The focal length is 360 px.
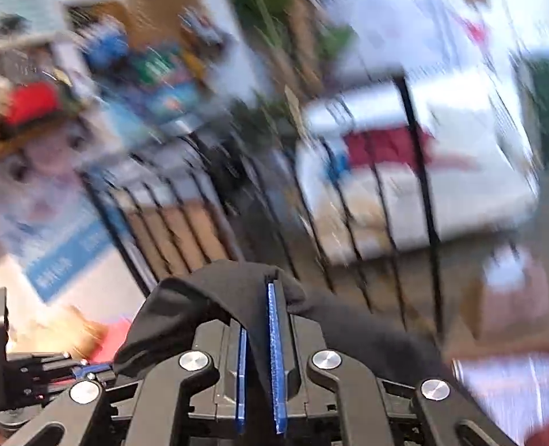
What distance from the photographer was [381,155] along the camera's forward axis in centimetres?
167.6

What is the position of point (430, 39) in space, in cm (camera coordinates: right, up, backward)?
(108.3, 121.1, -199.7)

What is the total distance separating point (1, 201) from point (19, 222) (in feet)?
0.35

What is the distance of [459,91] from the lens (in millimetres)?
1581

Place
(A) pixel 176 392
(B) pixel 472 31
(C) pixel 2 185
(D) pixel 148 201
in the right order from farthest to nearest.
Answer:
(B) pixel 472 31 → (D) pixel 148 201 → (C) pixel 2 185 → (A) pixel 176 392

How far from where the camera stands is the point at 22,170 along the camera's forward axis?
40.55 inches

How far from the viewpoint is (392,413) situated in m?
0.08

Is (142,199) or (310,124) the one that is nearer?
(142,199)

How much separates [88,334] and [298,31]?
6.990 feet

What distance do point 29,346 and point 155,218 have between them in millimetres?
756

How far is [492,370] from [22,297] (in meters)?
1.36

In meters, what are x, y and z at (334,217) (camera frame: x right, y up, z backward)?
(0.266, 0.022, -1.569)

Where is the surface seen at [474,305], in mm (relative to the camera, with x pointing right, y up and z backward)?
(825, -352, -1266)

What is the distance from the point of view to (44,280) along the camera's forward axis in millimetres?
1093

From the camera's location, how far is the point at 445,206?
138.7 cm

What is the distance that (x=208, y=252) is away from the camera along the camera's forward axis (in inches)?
51.77

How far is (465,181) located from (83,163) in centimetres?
164.2

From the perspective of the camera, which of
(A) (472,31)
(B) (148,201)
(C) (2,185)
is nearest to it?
(C) (2,185)

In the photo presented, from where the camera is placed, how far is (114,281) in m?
1.42

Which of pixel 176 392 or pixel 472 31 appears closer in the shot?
pixel 176 392

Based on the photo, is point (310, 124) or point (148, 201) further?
point (310, 124)

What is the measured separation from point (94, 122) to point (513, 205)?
1.81 metres

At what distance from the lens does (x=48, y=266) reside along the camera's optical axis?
1115 millimetres
